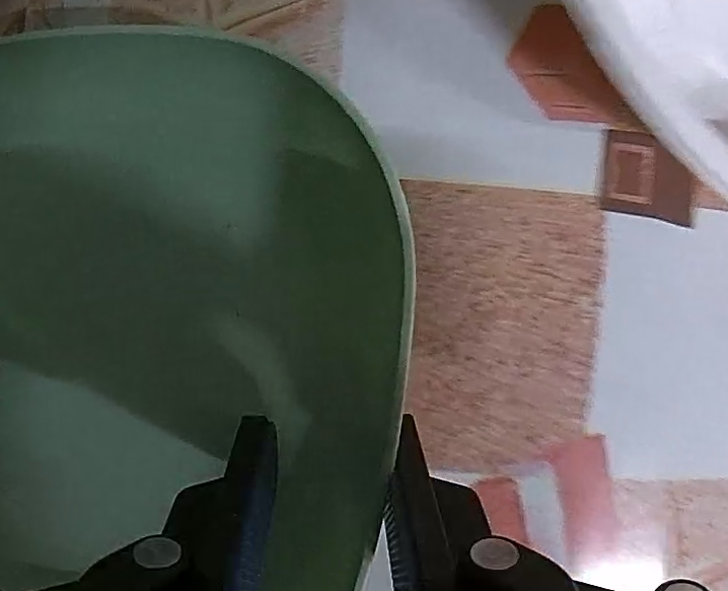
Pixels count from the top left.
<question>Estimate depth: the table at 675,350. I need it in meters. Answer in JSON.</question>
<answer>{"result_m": 0.135}</answer>
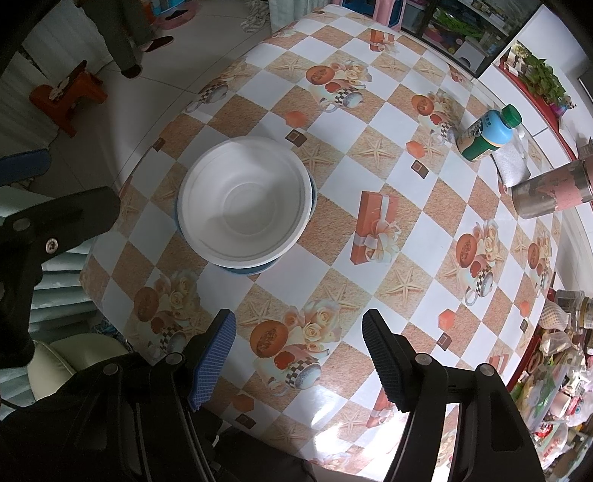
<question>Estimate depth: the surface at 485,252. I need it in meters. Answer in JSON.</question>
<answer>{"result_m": 0.269}</answer>
